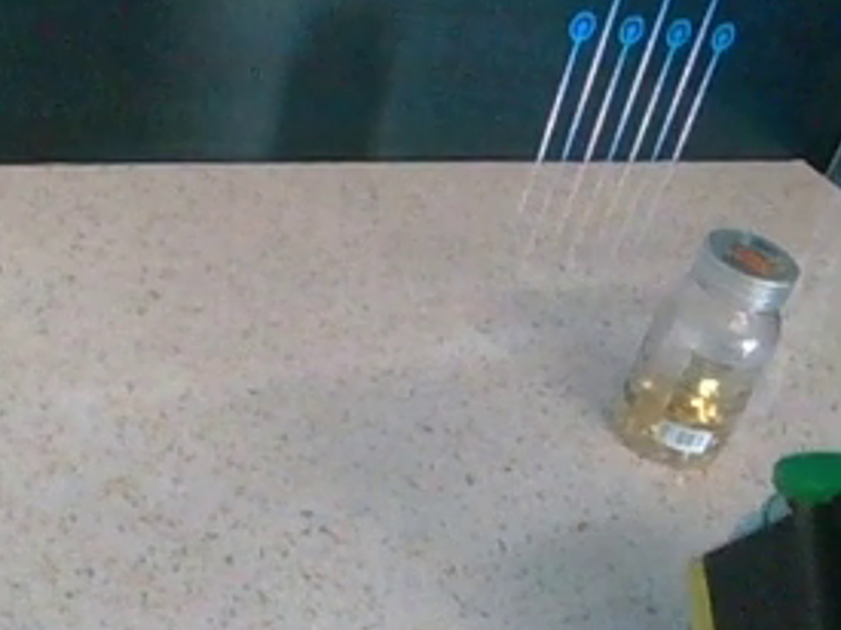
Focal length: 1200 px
Question: If the photo is rotated 90 degrees clockwise, which ends up farther right: the bottle at pixel (714,334) or the green cap at pixel (808,472)?
Answer: the bottle

Question: If every pixel's y were replaced by height minus y, which side would the green cap at pixel (808,472) land on, right or left?
Answer: right

